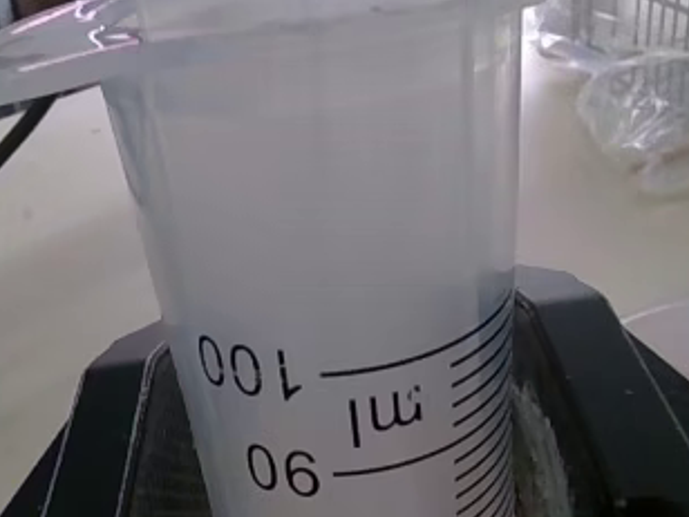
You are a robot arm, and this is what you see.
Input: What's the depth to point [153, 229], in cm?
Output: 7.3 cm
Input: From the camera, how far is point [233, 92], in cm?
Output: 6.5 cm
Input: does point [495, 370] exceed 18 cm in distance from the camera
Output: No
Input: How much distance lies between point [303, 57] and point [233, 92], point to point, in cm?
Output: 0.6 cm
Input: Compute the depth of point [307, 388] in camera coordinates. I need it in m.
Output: 0.072 m
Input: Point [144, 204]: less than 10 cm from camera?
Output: Yes
